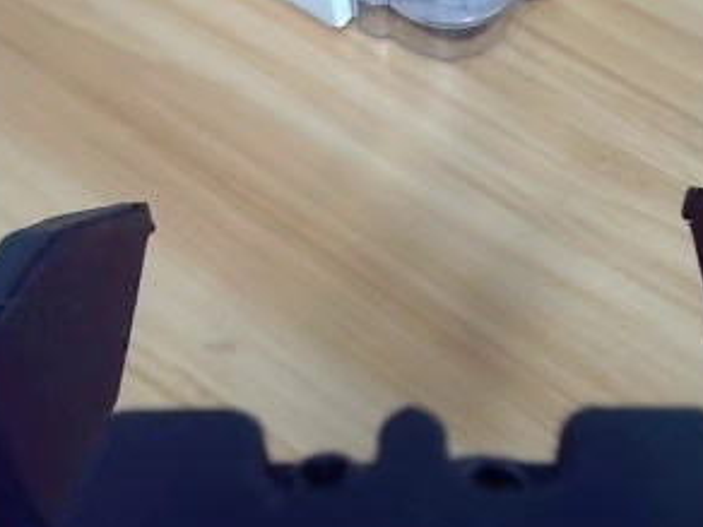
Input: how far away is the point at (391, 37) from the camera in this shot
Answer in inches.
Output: Looks like 13.3 inches.
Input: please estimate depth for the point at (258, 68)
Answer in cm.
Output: 34.2 centimeters, roughly.
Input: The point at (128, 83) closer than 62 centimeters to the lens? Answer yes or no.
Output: Yes
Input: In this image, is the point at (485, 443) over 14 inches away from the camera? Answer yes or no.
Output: No
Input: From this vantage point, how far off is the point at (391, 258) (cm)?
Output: About 31.1 centimeters from the camera.
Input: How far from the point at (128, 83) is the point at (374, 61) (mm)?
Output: Around 117 millimeters, point to point.
